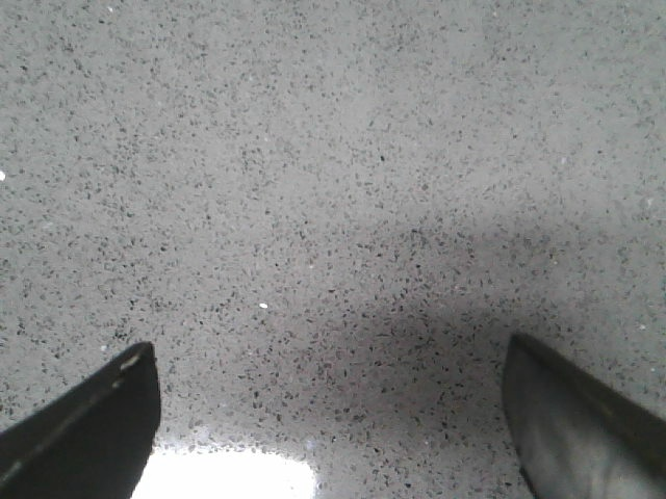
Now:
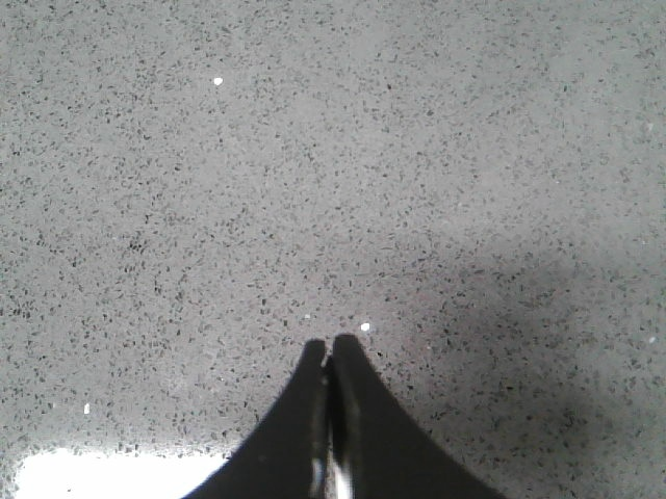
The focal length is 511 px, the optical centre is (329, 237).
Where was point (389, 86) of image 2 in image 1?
[383, 159]
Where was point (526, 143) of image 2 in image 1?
[523, 222]
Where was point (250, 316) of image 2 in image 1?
[242, 411]
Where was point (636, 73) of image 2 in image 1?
[635, 145]
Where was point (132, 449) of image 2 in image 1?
out of view
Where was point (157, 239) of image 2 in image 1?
[143, 328]
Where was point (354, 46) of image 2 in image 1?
[346, 115]
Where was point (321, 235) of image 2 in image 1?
[314, 322]
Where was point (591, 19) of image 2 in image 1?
[589, 86]
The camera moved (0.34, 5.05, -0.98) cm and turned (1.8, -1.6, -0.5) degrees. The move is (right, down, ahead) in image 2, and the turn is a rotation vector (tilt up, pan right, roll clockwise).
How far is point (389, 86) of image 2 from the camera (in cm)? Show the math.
Same point in image 1: (383, 159)
Lens distortion: small
With the camera's turn undone = (383, 159) rotated by (-1.8, 1.6, 0.5) degrees = (398, 176)
Shift in y = 176 - 86 = 90 px
Pixels from centre = 176 - 237 = -61 px
Depth = (focal length × move down - pixels from centre × move ahead) / shift = (511 × 5.05 - (-61) × (-0.98)) / 90 = (2580.55 - 59.78) / 90 = 2520.77 / 90 = 28.0 cm
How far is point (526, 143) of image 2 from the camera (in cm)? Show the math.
Same point in image 1: (523, 222)
Lens distortion: small
With the camera's turn undone = (523, 222) rotated by (-1.8, 1.6, 0.5) degrees = (539, 240)
Shift in y = 240 - 143 = 97 px
Pixels from centre = 240 - 237 = 3 px
Depth = (focal length × move down - pixels from centre × move ahead) / shift = (511 × 5.05 - 3 × (-0.98)) / 97 = (2580.55 - (-2.94)) / 97 = 2583.49 / 97 = 26.6 cm
